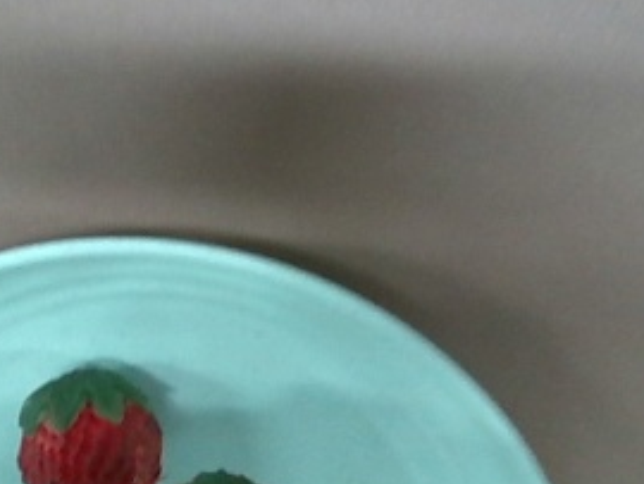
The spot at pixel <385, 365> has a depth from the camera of 0.206 m.
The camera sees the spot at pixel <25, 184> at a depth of 0.208 m.
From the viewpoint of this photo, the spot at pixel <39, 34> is 0.197 m away.
